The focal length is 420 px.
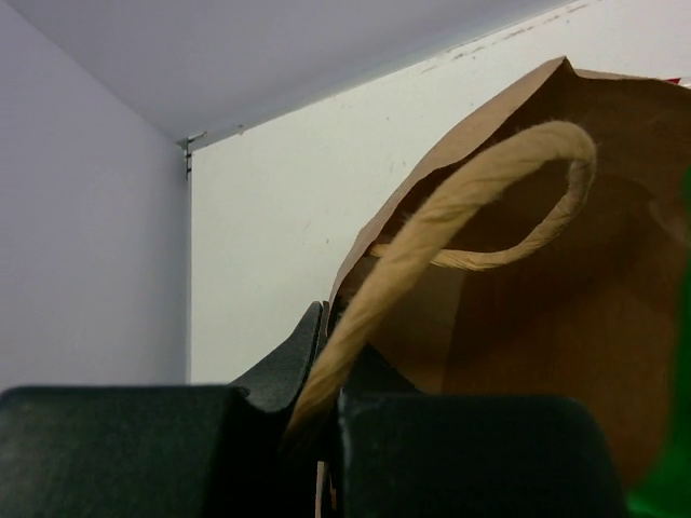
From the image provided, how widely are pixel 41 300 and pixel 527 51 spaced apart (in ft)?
2.004

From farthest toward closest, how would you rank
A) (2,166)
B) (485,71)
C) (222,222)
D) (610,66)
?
1. (222,222)
2. (485,71)
3. (610,66)
4. (2,166)

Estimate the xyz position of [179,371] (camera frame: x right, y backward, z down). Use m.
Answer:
(-0.231, -0.561, 0.147)

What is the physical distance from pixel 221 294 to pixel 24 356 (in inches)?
8.49

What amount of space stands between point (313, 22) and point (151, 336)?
0.452 meters

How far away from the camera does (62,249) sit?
1.482 feet

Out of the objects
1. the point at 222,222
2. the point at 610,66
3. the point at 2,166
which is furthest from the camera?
the point at 222,222

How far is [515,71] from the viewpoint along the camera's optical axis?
0.507 meters

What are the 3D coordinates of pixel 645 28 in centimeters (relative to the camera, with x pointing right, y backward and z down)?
(32.9, -46.8, -26.3)

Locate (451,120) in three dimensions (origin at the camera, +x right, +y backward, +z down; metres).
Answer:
(0.122, -0.515, -0.174)

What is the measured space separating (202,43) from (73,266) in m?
0.319

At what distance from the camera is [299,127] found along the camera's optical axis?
0.598 meters

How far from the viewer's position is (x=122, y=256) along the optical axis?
0.528m

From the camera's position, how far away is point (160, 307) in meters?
0.562

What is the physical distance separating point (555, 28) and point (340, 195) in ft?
1.091

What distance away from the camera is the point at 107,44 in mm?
523

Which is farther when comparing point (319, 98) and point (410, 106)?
point (319, 98)

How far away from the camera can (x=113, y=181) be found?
54.6 centimetres

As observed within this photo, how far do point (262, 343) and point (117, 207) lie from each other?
0.860 feet

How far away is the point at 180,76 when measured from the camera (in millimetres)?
580

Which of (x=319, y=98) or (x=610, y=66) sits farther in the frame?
(x=319, y=98)

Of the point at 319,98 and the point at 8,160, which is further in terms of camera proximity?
the point at 319,98

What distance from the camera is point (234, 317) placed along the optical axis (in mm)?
529
